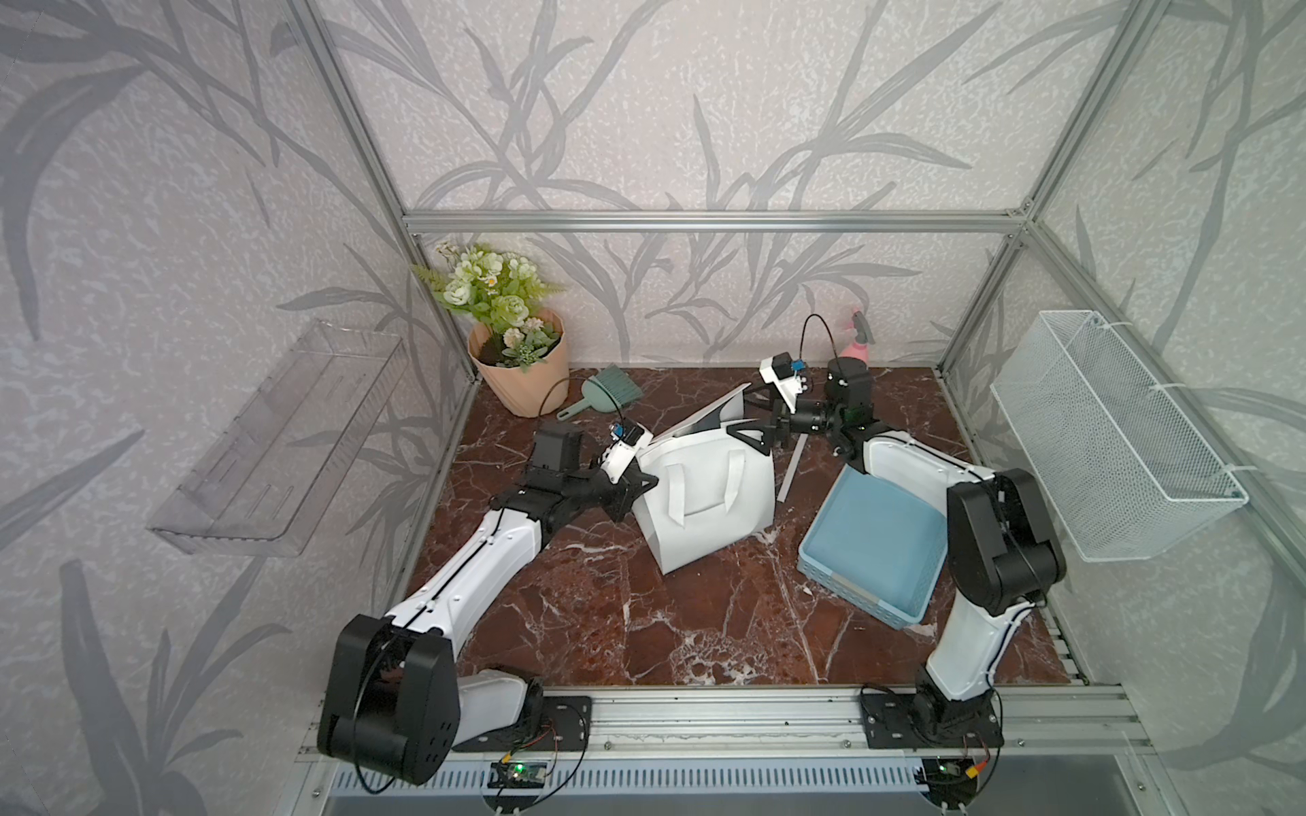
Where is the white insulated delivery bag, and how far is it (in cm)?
(712, 489), 84.7 cm
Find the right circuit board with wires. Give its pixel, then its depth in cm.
(956, 778), 72.6 cm
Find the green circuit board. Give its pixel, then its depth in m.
(503, 774), 0.714 m
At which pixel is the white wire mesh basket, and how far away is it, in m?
(1110, 448), 0.648 m
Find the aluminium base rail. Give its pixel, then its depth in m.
(838, 744), 0.746 m
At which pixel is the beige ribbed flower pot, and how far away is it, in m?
(530, 390), 1.053 m
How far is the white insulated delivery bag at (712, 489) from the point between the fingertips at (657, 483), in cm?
9.6
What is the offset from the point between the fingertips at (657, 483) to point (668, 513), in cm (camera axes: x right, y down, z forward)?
1.9, 4.6, -1.9
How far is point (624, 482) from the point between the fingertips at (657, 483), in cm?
9.7
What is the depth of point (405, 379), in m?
1.02
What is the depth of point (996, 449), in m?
1.10
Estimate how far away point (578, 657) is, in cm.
81.4
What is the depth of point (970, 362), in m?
1.19
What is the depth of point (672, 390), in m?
1.19
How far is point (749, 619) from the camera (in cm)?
85.5
